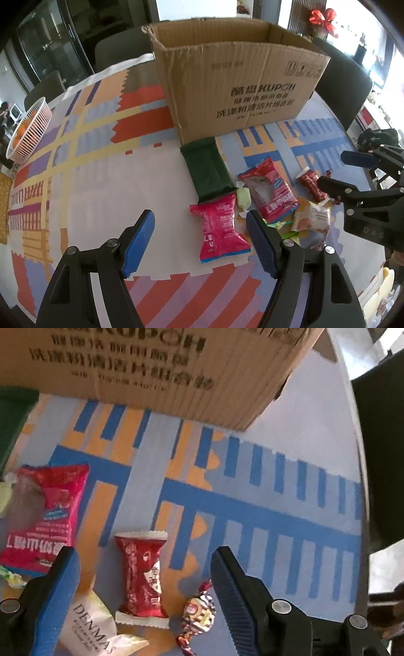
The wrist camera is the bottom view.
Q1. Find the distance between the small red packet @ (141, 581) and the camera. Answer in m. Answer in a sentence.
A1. The small red packet @ (141, 581) lies at roughly 0.161 m from the camera.

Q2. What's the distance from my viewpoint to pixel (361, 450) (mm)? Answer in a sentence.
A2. Seen from the camera, pixel (361, 450) lies at a depth of 279 mm.

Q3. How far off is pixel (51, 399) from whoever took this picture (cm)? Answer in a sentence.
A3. Pixel (51, 399) lies at roughly 20.3 cm from the camera.

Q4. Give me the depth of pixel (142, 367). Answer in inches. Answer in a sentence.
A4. Pixel (142, 367) is at a depth of 6.7 in.

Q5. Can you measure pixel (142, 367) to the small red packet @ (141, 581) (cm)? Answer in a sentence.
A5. The direct distance between pixel (142, 367) and the small red packet @ (141, 581) works out to 13.8 cm.

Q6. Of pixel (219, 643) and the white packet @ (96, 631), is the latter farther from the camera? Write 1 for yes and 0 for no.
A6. 0

